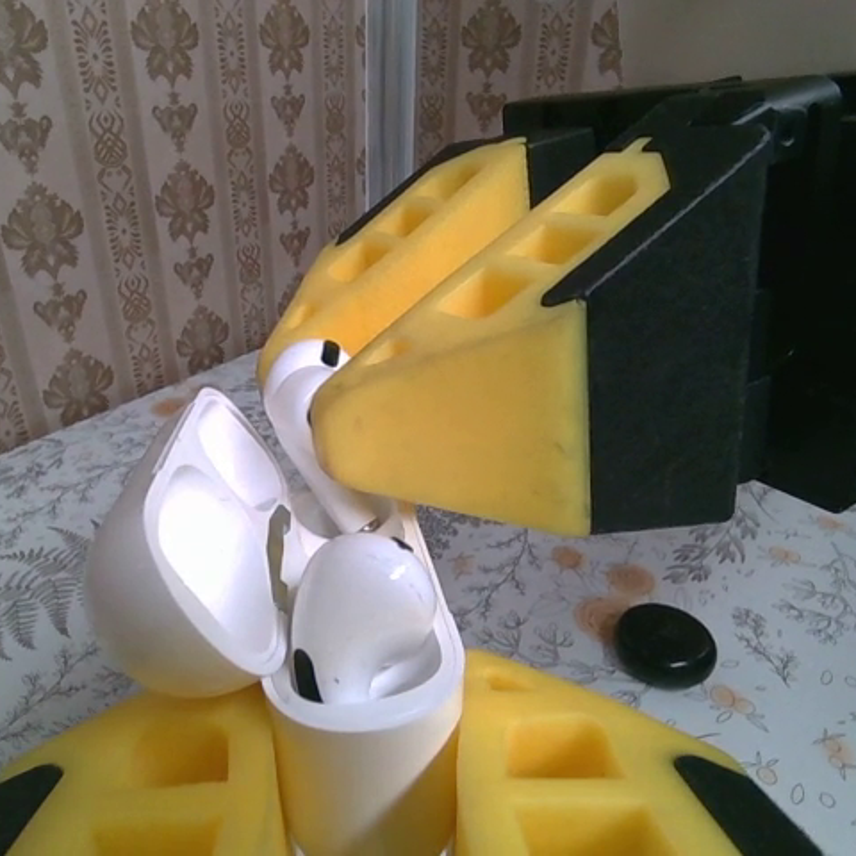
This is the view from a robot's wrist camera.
Would you mind estimating how wide the small black disc is?
Probably around 4.9 centimetres.
